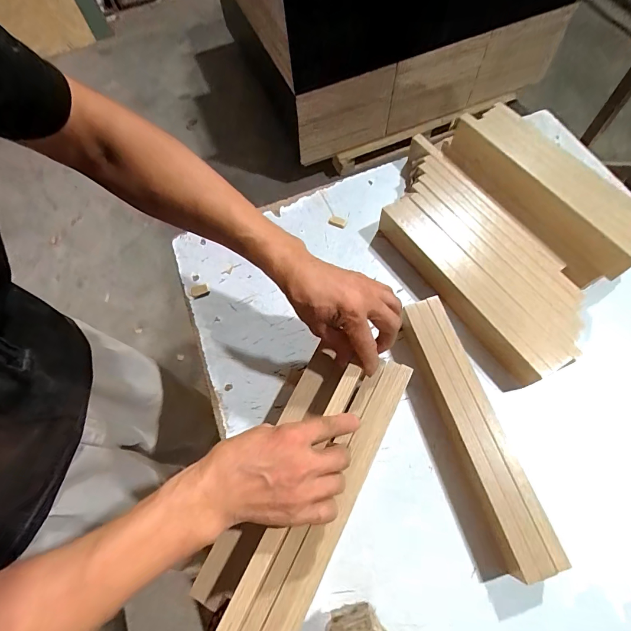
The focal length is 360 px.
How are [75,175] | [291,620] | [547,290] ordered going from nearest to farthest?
[291,620]
[547,290]
[75,175]

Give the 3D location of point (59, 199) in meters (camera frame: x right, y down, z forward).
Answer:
(-1.353, -0.613, 1.897)

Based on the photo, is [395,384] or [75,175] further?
[75,175]

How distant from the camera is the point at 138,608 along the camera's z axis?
108.7cm

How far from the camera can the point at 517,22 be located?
1315mm

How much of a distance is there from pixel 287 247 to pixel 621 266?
1.302 ft

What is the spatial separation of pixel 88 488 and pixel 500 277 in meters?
0.647

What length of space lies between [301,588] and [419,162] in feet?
1.927

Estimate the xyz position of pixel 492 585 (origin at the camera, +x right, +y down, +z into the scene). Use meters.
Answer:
(0.183, 0.279, 0.371)

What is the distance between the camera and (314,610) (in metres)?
0.368

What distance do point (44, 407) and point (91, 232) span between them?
1655 millimetres

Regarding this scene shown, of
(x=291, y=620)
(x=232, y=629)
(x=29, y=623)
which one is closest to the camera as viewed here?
(x=29, y=623)

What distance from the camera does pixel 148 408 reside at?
2.130 ft

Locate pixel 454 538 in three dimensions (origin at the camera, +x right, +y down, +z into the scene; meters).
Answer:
(0.151, 0.243, 0.392)

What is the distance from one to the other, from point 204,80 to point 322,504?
254.2 cm

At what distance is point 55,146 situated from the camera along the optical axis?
0.345 meters

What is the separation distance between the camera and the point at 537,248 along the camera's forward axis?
1.587 ft

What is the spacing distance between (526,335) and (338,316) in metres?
0.244

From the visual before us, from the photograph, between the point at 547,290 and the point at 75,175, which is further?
the point at 75,175

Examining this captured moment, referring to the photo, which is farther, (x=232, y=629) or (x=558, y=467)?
(x=558, y=467)

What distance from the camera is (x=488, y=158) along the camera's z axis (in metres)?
0.539

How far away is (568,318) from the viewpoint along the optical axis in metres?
0.441

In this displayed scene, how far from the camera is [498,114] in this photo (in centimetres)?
60.3
